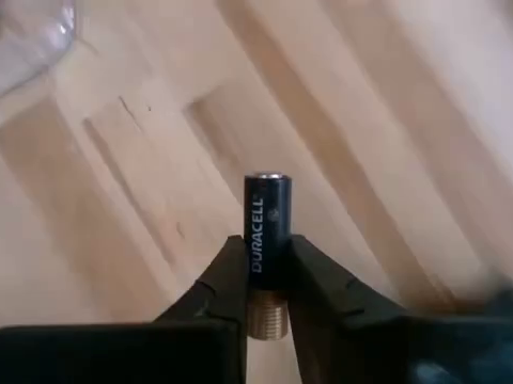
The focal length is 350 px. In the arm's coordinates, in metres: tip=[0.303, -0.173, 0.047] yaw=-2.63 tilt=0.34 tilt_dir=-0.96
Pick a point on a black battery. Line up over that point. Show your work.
Black battery: pixel (262, 223)
Where the gripper would land: (258, 228)
Offset right in the picture ≈ -0.002 m
Offset up in the picture ≈ 0.010 m
Picture right, in the arm's axes = (cos(yaw), sin(yaw)) = (cos(-2.63), sin(-2.63)) = (-0.872, -0.490)
Picture up, in the arm's axes = (-sin(yaw), cos(yaw)) = (0.490, -0.872)
Move = offset right · picture right + offset up · picture up = -0.002 · (-0.872, -0.490) + 0.010 · (0.490, -0.872) = (0.007, -0.008) m
Goal = tip + move = (0.303, -0.173) + (0.007, -0.008) = (0.310, -0.181) m
Distance to move = √(0.007² + (-0.008)²) = 0.011 m
Lined up before the move (within 0.02 m)? 0.011 < 0.02, so yes
